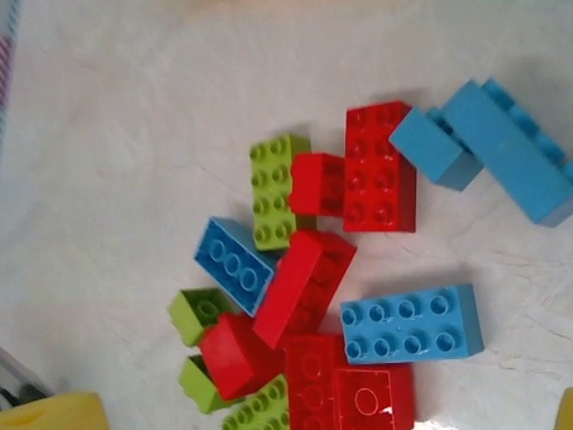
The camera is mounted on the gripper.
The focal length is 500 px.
Measured along its longest side, the blue brick at pixel [426, 324] is about 65 mm.
The blue brick at pixel [426, 324] is roughly 31 mm across.
The camera is separated from the blue brick at pixel [426, 324] by 225 mm.
In the real scene, the blue lego at pixel [502, 137] and the blue brick at pixel [426, 324] are separated by 88 mm, point to point.
